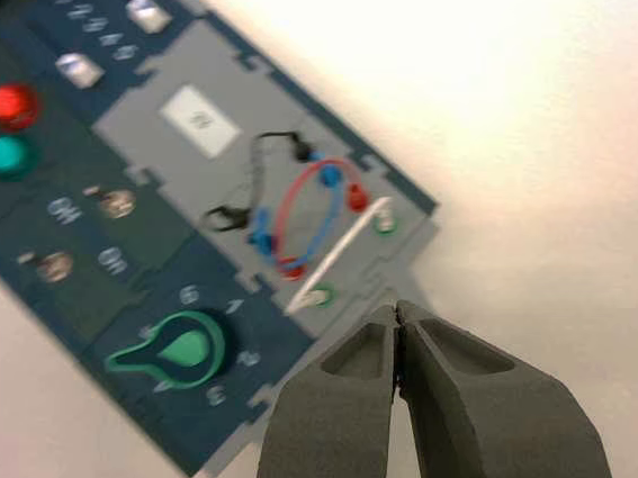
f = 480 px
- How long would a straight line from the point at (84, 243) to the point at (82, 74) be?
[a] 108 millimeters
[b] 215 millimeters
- [a] 108 millimeters
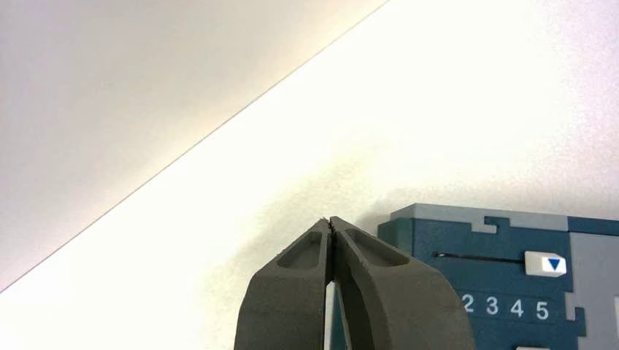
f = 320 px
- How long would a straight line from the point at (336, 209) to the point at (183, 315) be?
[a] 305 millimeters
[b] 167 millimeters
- [b] 167 millimeters
